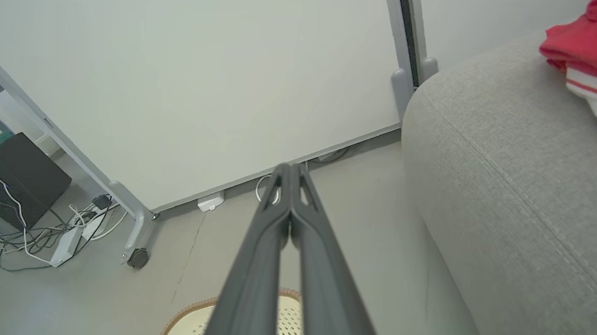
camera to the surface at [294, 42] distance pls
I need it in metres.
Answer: The depth at the surface at [294, 42] is 0.619 meters.
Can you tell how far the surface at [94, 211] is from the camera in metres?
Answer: Relative to the camera, the surface at [94, 211] sits at a depth of 1.248 meters.
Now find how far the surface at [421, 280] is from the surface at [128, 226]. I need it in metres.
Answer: The straight-line distance between the surface at [128, 226] and the surface at [421, 280] is 1.111 meters.
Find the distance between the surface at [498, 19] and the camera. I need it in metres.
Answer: The estimated depth of the surface at [498, 19] from the camera is 0.603 meters.
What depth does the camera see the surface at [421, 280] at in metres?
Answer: The distance between the camera and the surface at [421, 280] comes out to 0.511 meters.
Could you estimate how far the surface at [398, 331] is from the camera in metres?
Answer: Seen from the camera, the surface at [398, 331] lies at a depth of 0.463 meters.
